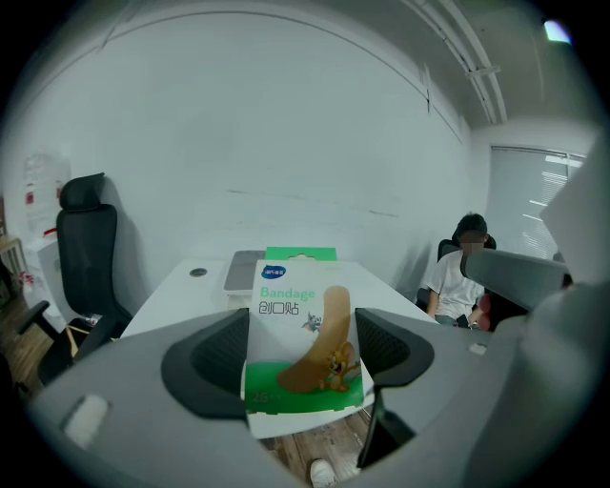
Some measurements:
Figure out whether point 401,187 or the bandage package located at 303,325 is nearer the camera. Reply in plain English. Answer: The bandage package located at 303,325 is closest.
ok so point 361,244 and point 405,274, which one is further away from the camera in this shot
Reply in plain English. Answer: Point 405,274, by depth.
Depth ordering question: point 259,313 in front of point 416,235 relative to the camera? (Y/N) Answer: Y.
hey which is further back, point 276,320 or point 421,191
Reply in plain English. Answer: Point 421,191.
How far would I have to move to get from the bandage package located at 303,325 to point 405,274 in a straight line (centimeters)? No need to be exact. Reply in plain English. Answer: Estimated: 140 centimeters.
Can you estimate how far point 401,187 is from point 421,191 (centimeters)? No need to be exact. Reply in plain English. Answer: Looks like 27 centimeters.
